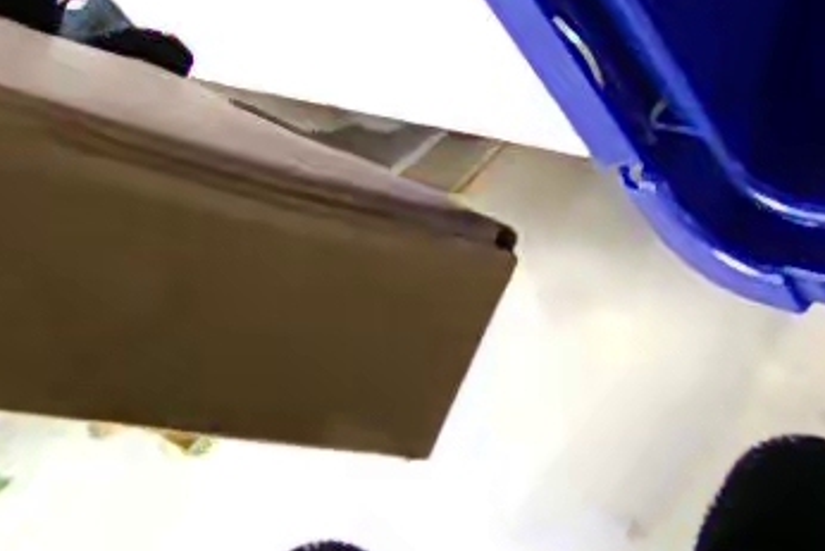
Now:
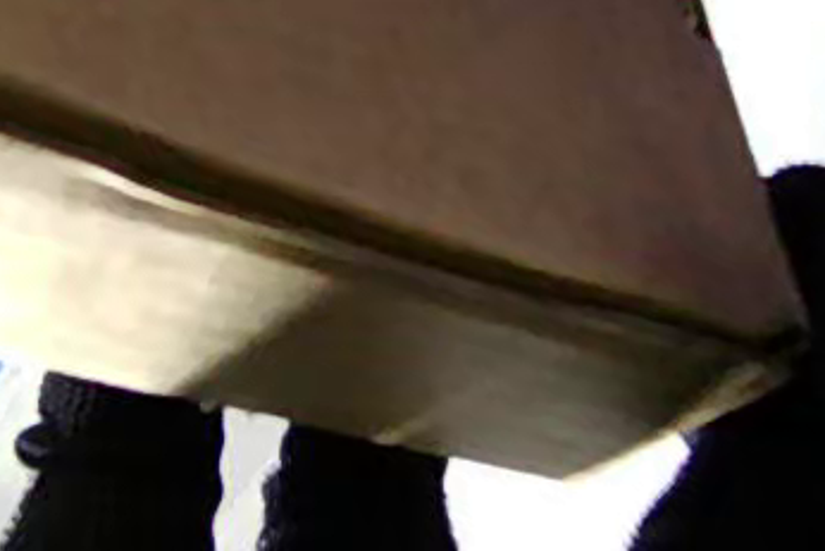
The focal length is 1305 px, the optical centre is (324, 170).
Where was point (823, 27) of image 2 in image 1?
[504, 435]
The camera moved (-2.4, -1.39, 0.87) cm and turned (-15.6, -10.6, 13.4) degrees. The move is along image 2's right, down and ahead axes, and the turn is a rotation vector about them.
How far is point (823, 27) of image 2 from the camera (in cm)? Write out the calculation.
Match in image 1: (504, 435)
Lens distortion: small
Without the rotation = (504, 435) rotated by (15.6, 10.6, -13.4) degrees = (772, 3)
Parallax in x = 772 − 823 = -51 px
Pixels from centre = 772 − 324 = 448 px
Depth = (focal length × move right − pixels from centre × move ahead) / parallax = (1305 × (-2.4) − 448 × 0.87) / (-51) = (-3132 − 389.76) / (-51) = -3521.76 / (-51) = 69.1 cm
